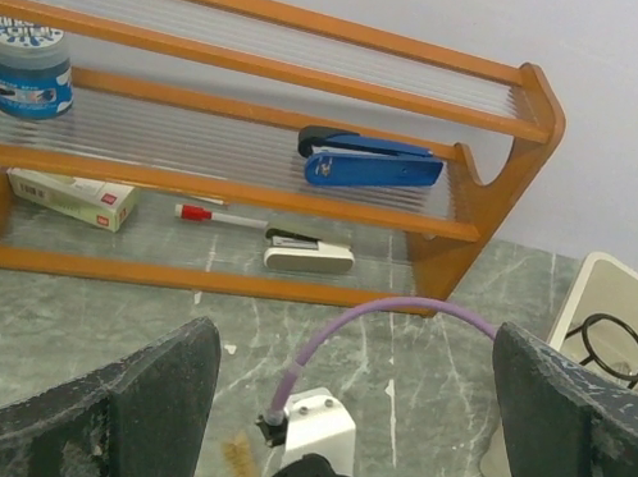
Question: 4cm forward along the gripper axis — would that still leave it short of the brown bristle brush at (233, 448)?
A. Yes
B. No
Answer: A

Question: lateral delta fingertips to the brown bristle brush at (233, 448)
A. 13.0cm to the left
B. 13.0cm to the right
Answer: A

